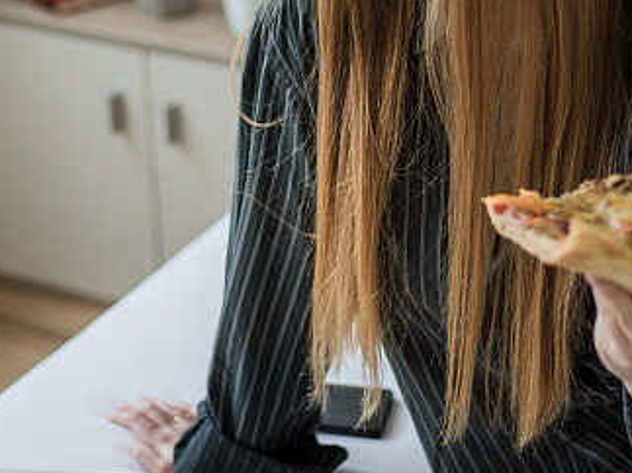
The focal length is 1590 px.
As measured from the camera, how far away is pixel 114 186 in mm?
2931

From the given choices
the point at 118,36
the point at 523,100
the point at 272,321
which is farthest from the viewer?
the point at 118,36

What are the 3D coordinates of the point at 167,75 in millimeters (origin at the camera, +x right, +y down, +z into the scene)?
(-261, -284, 2787)

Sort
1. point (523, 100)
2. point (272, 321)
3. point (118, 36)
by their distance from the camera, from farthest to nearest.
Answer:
point (118, 36), point (272, 321), point (523, 100)

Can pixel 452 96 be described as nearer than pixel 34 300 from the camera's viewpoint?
Yes

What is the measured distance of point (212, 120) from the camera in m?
2.78

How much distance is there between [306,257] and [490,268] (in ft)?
0.77

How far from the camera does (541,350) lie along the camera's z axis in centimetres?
153

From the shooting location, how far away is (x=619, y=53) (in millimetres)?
1497

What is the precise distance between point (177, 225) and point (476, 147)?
1.48 m

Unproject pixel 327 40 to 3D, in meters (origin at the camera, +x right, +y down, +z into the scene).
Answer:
(0.01, -0.20, 1.59)

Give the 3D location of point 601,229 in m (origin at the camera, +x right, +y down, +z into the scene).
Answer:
(0.22, -0.01, 1.21)

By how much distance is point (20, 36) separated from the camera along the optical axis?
2860 millimetres

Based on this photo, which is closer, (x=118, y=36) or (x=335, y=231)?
(x=335, y=231)

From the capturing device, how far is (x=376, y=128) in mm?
1594

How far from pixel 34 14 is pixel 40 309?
1.87 feet

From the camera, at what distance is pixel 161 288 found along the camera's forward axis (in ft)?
7.12

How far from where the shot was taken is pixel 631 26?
1495 mm

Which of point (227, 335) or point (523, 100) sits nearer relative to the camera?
point (523, 100)

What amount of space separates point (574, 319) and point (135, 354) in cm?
68

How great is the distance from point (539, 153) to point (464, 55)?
123 millimetres

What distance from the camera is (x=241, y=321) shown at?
1.74 meters

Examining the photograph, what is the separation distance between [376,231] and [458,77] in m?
0.20
